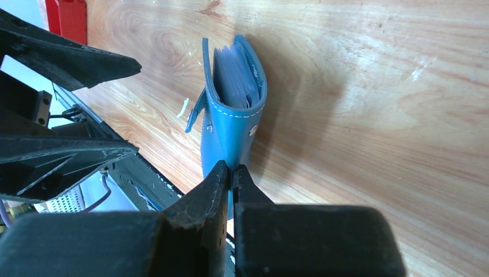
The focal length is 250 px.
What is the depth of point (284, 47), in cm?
14.8
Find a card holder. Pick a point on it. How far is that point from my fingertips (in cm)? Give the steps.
Where the fingertips would meet: at (232, 167), depth: about 14.9 cm
Card holder: at (229, 125), depth: about 11.1 cm
Ahead = object depth - fingertip depth = 11.1 - 14.9 = -3.8 cm
Right of the fingertips: about 0.0 cm
Down from the fingertips: about -2.3 cm
Straight-line distance = sqrt(ahead^2 + right^2 + down^2) = sqrt((-3.8)^2 + 0.0^2 + (-2.3)^2) = 4.4 cm
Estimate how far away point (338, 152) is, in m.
0.14
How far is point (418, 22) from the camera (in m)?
0.10
